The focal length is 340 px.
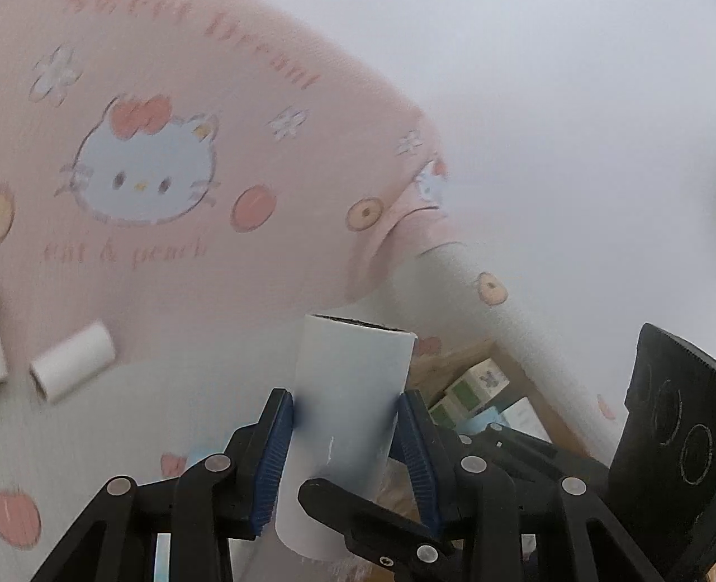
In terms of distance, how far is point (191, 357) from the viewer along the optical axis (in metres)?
0.393

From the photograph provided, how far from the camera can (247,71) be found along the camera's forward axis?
33.9 centimetres

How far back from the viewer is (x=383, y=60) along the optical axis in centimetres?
53.1

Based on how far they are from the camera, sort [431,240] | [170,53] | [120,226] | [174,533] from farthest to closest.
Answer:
1. [431,240]
2. [120,226]
3. [170,53]
4. [174,533]

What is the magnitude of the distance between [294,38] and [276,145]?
0.155 m

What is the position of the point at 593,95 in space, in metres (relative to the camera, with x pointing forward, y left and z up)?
(0.471, -0.455, 0.387)

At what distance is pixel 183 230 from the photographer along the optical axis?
0.393 metres

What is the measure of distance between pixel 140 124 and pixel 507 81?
0.667 m

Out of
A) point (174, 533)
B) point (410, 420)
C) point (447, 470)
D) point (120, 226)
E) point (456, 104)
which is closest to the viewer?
point (174, 533)

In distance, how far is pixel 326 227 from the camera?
56.8 centimetres

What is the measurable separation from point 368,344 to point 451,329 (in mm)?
451

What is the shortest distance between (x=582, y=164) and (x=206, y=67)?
0.615 meters

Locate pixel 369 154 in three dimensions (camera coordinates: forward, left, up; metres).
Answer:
(0.554, -0.019, 0.233)

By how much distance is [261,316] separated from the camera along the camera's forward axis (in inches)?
20.04

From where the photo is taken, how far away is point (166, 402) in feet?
1.068

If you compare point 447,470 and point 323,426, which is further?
point 323,426

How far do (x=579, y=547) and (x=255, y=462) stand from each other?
0.263 feet

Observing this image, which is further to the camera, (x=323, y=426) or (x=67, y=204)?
(x=67, y=204)

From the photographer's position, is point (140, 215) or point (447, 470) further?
point (140, 215)

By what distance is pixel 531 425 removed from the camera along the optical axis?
0.397 metres

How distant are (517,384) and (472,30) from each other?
753mm

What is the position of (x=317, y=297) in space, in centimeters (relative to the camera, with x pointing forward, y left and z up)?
(59.2, 6.9, -1.1)

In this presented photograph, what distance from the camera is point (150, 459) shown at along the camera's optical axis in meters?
0.264
